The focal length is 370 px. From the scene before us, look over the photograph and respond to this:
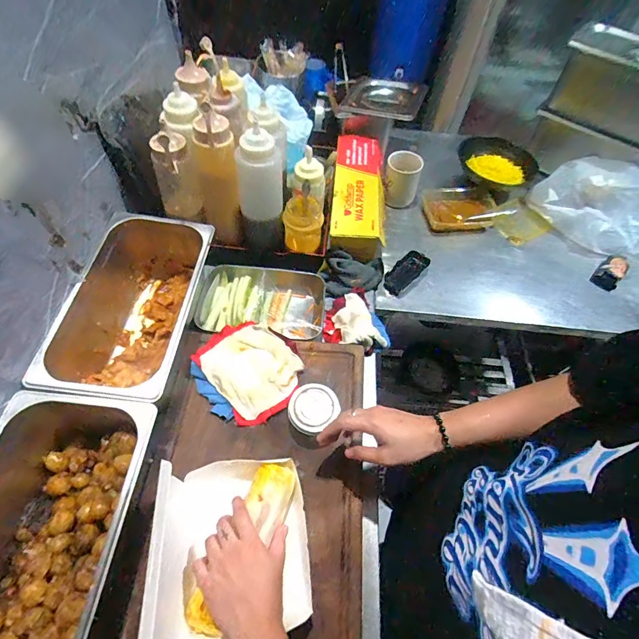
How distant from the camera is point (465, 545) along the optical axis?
32.9 centimetres

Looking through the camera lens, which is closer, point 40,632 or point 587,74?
point 40,632

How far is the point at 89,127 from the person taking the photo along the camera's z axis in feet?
1.806

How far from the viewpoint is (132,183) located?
0.637 metres

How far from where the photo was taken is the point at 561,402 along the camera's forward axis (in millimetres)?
407

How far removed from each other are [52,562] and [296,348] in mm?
418

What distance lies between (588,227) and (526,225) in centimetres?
13.1

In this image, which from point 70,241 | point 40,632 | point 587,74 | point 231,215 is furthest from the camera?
point 587,74

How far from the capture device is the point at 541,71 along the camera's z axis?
1.439 meters

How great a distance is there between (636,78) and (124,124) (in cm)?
98.8

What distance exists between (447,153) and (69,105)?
0.879 m

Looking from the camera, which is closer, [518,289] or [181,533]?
[181,533]

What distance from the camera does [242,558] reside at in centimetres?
41.2

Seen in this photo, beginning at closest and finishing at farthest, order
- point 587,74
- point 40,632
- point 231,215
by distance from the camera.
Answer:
point 40,632 < point 231,215 < point 587,74

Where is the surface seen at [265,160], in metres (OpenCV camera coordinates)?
(-0.086, -0.257, 0.594)

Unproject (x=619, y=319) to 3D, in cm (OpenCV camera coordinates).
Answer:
(61.6, -0.1, 75.8)

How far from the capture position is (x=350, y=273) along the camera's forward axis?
73.5cm

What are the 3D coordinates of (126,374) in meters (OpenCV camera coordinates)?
(-0.314, 0.089, 0.599)

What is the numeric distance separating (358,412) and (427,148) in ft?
2.804

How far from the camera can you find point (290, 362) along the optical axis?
610 mm

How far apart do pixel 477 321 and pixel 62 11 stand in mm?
816

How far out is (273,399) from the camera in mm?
578

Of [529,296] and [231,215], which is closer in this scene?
[231,215]
